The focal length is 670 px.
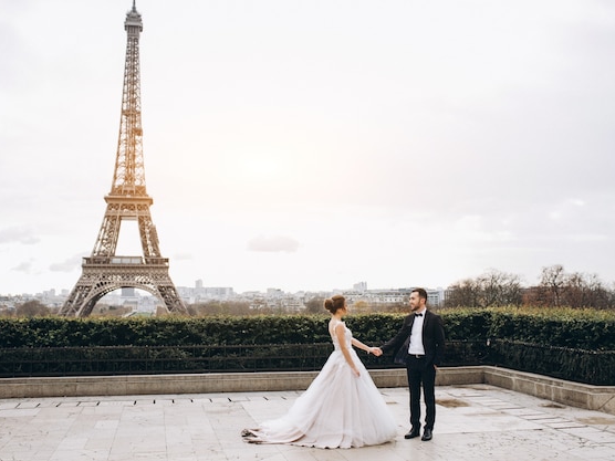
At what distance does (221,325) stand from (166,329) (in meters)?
1.12

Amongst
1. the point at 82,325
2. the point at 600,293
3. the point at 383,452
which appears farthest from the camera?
the point at 600,293

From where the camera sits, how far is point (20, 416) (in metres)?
10.5

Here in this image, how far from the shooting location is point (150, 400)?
1200 centimetres

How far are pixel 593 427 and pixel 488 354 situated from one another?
514cm

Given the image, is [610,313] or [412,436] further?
[610,313]

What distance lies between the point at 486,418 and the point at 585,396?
6.44 feet

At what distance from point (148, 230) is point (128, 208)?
2.65 m

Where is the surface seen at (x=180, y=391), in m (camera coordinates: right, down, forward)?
(-2.41, 3.08, 12.81)

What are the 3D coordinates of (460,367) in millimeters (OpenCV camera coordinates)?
(3212, 2877, 14184)

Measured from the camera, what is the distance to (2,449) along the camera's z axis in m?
8.25

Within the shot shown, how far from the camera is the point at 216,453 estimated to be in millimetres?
8049

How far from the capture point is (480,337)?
15.1 metres

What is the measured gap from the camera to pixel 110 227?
51772 millimetres

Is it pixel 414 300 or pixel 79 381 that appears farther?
pixel 79 381

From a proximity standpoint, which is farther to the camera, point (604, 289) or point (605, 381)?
point (604, 289)

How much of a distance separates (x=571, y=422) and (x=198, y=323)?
7.27 m

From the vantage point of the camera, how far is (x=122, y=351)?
43.1 feet

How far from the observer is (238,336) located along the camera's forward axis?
1390 centimetres

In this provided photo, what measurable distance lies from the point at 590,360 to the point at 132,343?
8552 mm

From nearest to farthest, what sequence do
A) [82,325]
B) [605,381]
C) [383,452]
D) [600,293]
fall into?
[383,452] → [605,381] → [82,325] → [600,293]

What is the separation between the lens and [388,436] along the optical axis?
8.60 m

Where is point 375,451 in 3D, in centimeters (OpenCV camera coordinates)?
(82, 268, 817)
